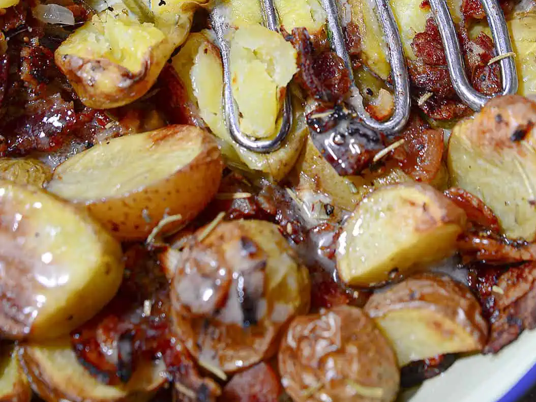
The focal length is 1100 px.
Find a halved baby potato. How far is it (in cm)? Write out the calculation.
Position in the image: (144, 180)
Opposite edges: (50, 193), (220, 167)
Apparent size = sqrt((220 - 50)^2 + (193 - 167)^2) = 172 px
True size: about 4.3 cm
Depth = focal length * true size / apparent size = 1100 * 4.3 / 172 = 27.5 cm
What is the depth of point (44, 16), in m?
0.31
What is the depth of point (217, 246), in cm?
26.2
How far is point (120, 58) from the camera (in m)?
0.29
